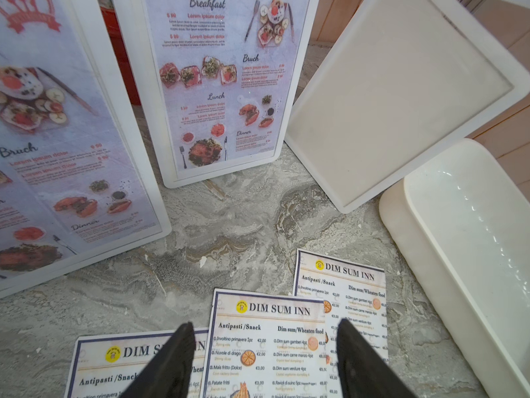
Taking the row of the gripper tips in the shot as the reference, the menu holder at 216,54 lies above it.
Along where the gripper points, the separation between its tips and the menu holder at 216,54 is 6.5 inches.
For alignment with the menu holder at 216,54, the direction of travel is left.
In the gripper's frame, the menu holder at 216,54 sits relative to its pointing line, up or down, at 4.3 inches up.
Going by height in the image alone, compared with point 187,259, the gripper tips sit lower.
